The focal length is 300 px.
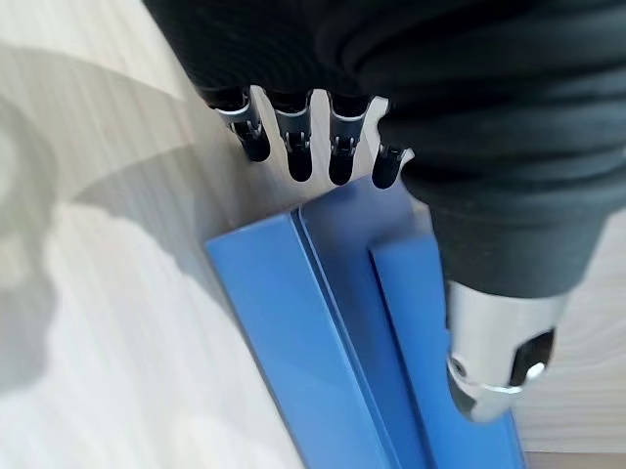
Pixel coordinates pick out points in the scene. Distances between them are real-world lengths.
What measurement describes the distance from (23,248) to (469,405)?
14.5 cm

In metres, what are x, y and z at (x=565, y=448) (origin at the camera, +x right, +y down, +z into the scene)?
(0.289, 0.230, 0.353)

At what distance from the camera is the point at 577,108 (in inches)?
1.72

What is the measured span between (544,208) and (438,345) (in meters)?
0.112

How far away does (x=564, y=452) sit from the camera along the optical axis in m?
0.359

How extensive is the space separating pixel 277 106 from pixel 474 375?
120 mm

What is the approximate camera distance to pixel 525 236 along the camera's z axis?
2.24 inches

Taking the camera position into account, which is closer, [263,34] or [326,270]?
[263,34]

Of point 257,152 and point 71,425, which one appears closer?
point 71,425

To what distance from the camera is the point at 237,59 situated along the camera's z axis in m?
0.074

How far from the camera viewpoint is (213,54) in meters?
0.074

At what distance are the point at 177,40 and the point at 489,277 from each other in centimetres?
9.0

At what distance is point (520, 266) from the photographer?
61 mm

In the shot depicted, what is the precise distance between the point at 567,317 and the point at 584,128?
36.2 cm

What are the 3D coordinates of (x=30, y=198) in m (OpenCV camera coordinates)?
(-0.094, -0.017, 0.099)

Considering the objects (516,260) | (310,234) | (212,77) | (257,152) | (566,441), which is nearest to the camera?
(516,260)

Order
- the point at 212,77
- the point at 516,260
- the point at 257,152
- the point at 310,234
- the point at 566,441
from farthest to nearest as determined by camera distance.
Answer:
1. the point at 566,441
2. the point at 257,152
3. the point at 310,234
4. the point at 212,77
5. the point at 516,260

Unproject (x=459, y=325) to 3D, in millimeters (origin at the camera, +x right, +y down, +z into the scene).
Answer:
(37, 19, 80)

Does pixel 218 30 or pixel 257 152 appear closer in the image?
pixel 218 30

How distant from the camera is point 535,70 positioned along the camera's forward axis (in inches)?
1.69

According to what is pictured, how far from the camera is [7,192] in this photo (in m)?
0.094

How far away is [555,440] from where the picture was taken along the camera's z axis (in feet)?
1.167

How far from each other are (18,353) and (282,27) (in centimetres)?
11.7
